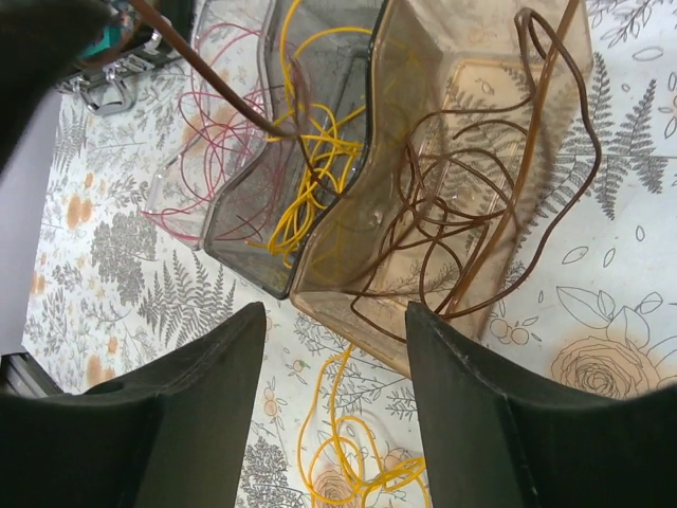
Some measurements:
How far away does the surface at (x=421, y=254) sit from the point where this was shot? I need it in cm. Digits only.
23.6
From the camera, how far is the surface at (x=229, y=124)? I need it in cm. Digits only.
35.8
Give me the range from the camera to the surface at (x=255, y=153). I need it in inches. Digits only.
10.4
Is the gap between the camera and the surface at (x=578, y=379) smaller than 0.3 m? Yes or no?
Yes.
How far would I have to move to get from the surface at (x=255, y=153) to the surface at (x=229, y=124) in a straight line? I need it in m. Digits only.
0.115
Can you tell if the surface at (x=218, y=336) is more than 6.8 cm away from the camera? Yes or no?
Yes.
